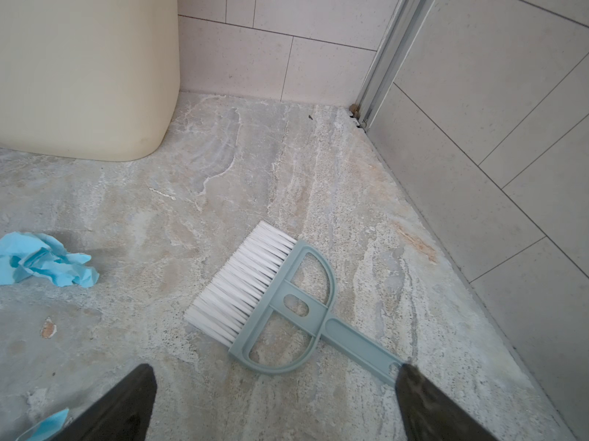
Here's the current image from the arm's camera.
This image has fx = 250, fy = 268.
the depth at pixel (166, 377)?
a: 78 mm b: 44 mm c: 138 mm
c
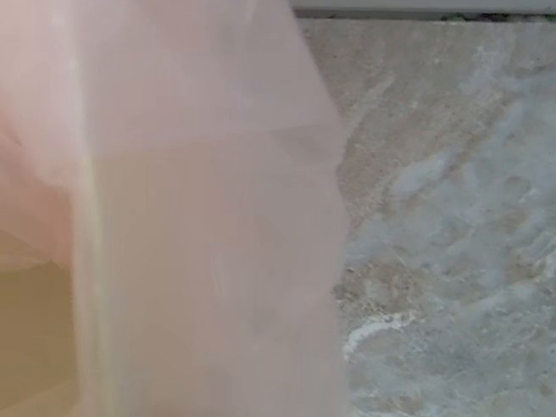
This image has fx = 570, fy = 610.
the depth at pixel (442, 250)?
a: 153 mm b: 337 mm
b
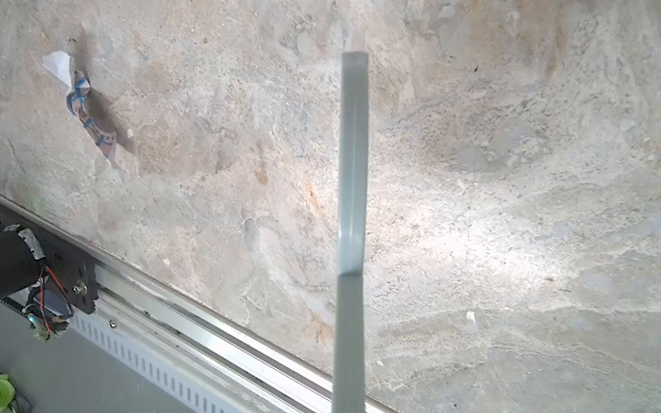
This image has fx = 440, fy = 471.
the depth at pixel (175, 253)?
a: 196 mm b: 397 mm
b
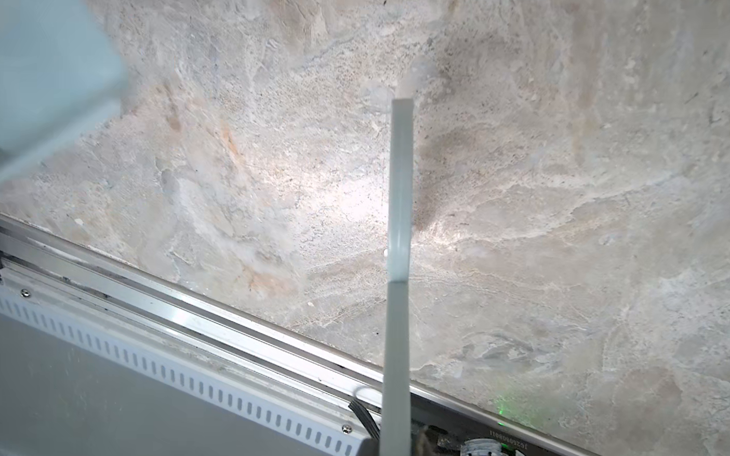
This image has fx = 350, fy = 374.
the depth at pixel (645, 230)?
a: 271 mm b: 381 mm c: 535 mm d: 193 mm
d
